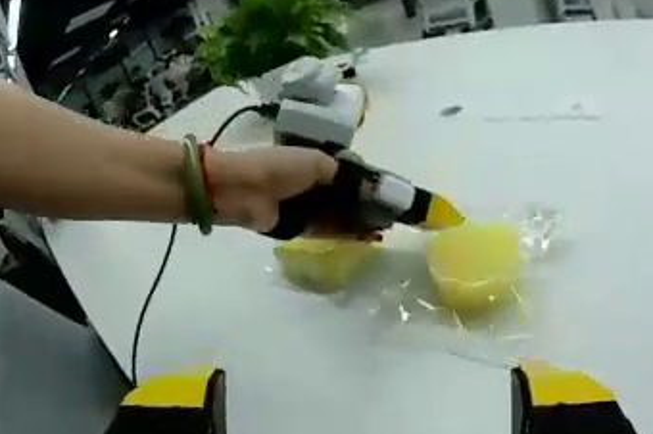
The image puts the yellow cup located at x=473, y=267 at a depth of 298 mm.
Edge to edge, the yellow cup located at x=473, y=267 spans 73 mm.
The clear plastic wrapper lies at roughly 303 mm from the camera.
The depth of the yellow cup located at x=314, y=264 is 393 mm.
